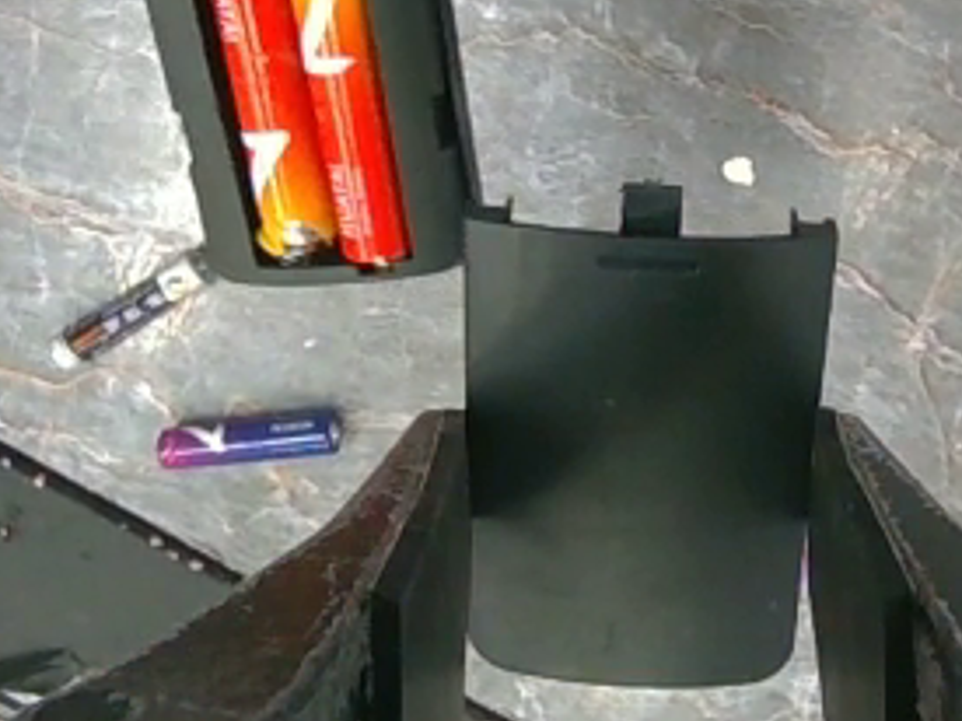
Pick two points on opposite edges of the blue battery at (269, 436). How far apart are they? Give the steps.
True size ~ 4.5 cm
Endpoints: (157, 447), (342, 430)
Size in the image = sqrt((342 - 157)**2 + (447 - 430)**2) = 186 px
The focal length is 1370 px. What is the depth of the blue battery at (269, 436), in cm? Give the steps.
Depth = focal length * true size / size in the image = 1370 * 4.5 / 186 = 33.1 cm
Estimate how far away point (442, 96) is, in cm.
17.3
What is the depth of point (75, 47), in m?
0.31
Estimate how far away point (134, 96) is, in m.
0.32
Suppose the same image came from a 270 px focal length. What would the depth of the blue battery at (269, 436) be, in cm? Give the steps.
Depth = focal length * true size / size in the image = 270 * 4.5 / 186 = 6.5 cm
